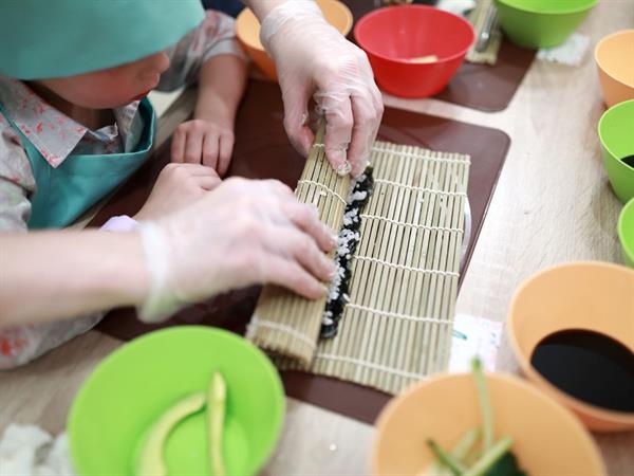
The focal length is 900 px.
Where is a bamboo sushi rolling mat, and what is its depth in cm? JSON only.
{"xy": [380, 274], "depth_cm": 83.9}
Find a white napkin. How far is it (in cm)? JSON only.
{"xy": [473, 343], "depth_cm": 80.1}
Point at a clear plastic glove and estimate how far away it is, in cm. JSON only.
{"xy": [236, 246], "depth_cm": 73.1}
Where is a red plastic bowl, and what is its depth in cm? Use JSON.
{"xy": [413, 43], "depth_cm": 110.6}
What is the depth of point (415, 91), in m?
1.05
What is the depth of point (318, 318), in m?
0.78
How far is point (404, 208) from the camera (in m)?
0.89
